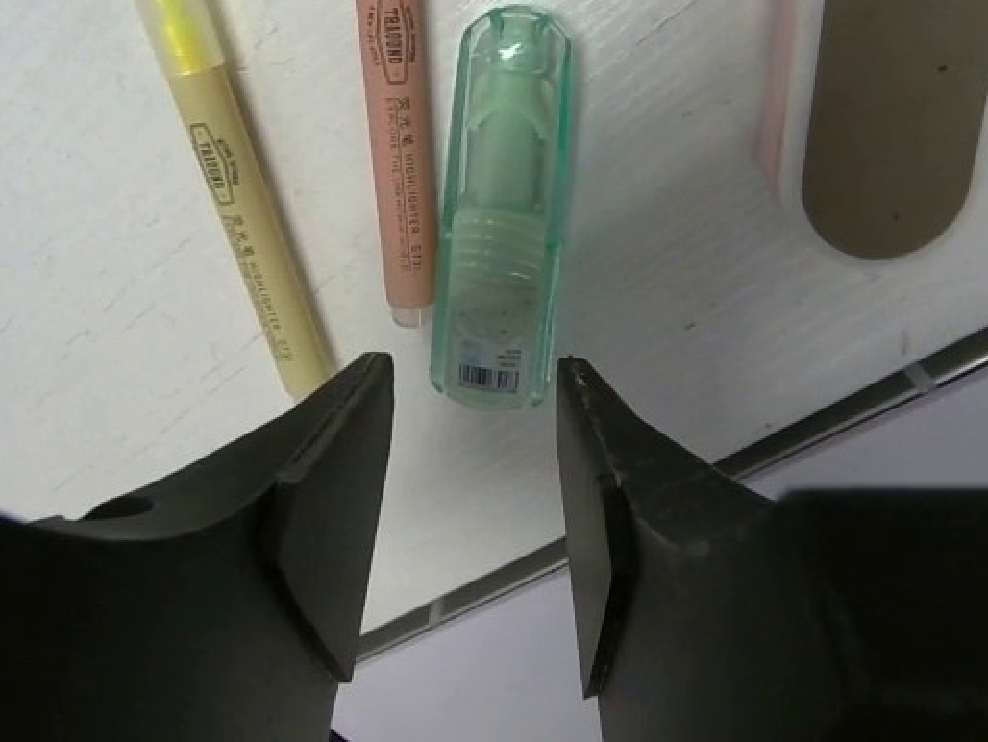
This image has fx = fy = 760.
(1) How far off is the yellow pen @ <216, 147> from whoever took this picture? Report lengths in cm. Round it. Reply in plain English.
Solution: The distance between the lens and the yellow pen @ <216, 147> is 15 centimetres.
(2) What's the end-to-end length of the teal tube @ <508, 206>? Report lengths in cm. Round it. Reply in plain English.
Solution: In real life, the teal tube @ <508, 206> is about 8 centimetres long.
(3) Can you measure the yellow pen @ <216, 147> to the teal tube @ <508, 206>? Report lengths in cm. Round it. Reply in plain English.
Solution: The actual distance between the yellow pen @ <216, 147> and the teal tube @ <508, 206> is close to 6 centimetres.
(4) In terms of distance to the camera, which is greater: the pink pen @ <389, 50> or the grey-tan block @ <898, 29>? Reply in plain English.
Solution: Of the pink pen @ <389, 50> and the grey-tan block @ <898, 29>, the one farther from the camera is the pink pen.
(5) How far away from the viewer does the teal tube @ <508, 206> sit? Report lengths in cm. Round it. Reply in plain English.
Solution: Seen from the camera, the teal tube @ <508, 206> lies at a depth of 15 centimetres.
